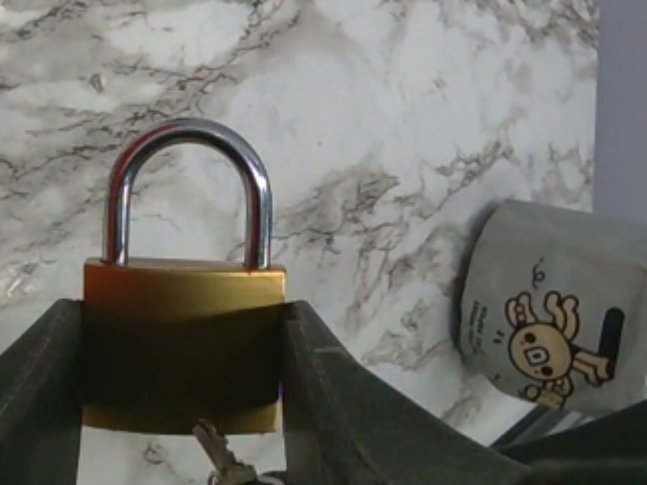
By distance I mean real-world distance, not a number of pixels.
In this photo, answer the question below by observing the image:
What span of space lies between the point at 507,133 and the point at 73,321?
453mm

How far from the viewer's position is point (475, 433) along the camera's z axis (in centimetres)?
55.8

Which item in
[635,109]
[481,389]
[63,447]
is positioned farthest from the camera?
[635,109]

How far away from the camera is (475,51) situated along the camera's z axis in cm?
49.3

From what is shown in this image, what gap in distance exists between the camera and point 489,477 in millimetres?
71

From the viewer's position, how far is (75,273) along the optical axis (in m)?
0.275

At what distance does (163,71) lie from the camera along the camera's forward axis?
0.297 meters

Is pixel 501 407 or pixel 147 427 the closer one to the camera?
pixel 147 427

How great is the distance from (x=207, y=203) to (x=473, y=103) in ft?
0.766

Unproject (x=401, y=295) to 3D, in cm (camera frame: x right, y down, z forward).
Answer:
(4.3, 3.0, 45.8)

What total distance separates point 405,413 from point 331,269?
30.7 cm

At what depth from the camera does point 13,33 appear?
0.800 ft

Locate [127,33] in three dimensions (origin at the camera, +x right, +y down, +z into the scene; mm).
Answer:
(-72, -77, 281)

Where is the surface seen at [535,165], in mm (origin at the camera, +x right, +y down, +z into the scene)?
(150, -56, 584)

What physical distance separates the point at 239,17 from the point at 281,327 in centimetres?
22.0

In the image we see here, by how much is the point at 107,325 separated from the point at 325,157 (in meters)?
0.259

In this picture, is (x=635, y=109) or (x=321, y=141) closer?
(x=321, y=141)

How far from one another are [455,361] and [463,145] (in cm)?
13.9

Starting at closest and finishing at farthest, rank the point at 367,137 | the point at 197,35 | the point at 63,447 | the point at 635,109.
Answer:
1. the point at 63,447
2. the point at 197,35
3. the point at 367,137
4. the point at 635,109

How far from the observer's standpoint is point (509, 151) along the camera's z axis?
1.797 ft

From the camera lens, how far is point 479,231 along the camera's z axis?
0.526m

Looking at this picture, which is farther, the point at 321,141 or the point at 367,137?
the point at 367,137

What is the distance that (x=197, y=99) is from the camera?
0.313 m
